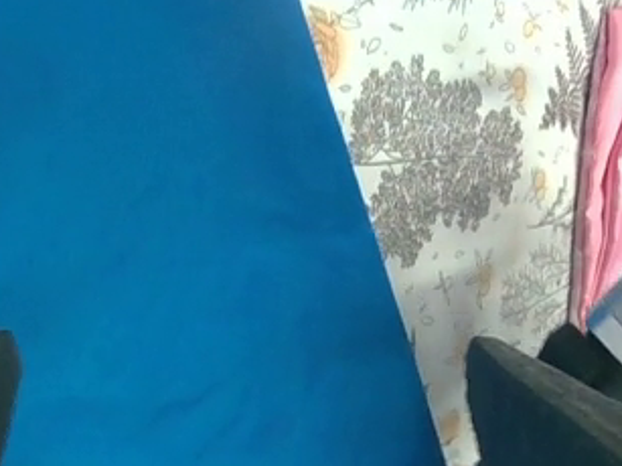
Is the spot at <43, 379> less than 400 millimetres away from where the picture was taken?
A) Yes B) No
A
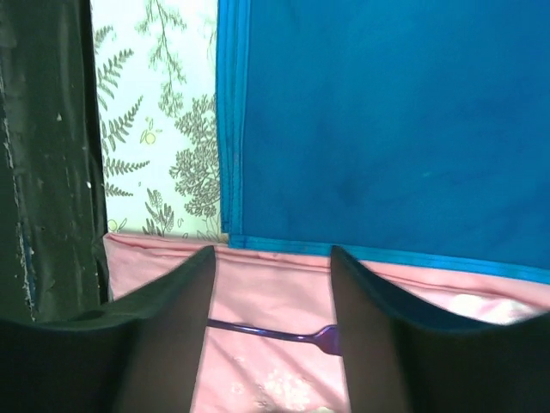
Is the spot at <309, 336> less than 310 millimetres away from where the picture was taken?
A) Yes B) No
A
